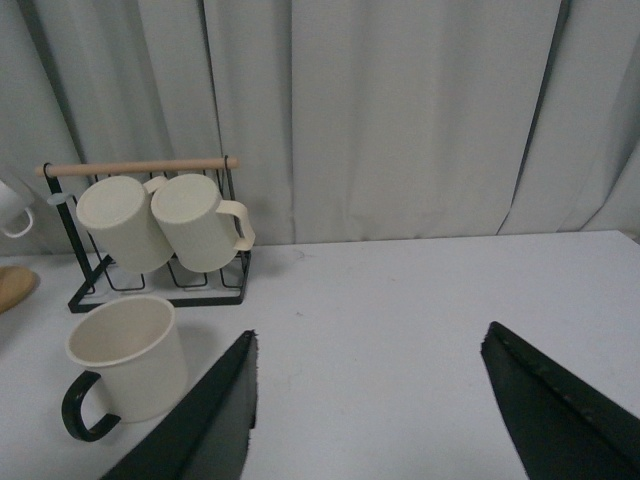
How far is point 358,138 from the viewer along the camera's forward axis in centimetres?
54.3

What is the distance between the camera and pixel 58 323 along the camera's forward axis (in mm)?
497

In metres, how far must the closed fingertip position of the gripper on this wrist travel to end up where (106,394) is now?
0.33

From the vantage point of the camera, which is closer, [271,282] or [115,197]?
[115,197]

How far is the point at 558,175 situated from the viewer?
0.59m

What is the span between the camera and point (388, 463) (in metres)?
0.33

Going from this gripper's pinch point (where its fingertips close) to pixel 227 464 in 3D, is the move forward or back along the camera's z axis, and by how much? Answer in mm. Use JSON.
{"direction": "back", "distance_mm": 23}

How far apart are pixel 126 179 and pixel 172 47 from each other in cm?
16.2

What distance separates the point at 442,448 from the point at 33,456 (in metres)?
0.36

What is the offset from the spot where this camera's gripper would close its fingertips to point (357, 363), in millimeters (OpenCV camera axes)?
(32, 106, 331)

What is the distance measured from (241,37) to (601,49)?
432 mm

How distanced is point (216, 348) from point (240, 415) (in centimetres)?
39.2

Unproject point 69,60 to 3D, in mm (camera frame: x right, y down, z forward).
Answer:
(-305, -224, 478)

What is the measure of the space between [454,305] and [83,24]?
54.9 centimetres

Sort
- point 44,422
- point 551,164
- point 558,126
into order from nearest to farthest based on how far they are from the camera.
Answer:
point 44,422, point 558,126, point 551,164

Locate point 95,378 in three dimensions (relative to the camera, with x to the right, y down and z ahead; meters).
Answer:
(-0.183, 0.109, 0.320)

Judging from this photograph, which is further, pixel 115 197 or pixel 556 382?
pixel 115 197

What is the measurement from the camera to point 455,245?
0.64m

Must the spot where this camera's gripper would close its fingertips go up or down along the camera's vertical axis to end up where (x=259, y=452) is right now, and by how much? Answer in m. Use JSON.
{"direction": "down", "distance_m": 0.159}

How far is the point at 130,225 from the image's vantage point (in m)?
0.42

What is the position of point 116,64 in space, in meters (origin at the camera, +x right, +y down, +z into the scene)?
(-0.244, -0.216, 0.471)

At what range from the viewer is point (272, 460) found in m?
0.34

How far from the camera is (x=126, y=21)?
452mm

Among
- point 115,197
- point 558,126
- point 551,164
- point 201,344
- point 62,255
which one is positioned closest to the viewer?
point 115,197

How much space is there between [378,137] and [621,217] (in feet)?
1.47

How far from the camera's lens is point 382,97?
1.689 ft

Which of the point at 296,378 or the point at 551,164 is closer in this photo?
the point at 296,378
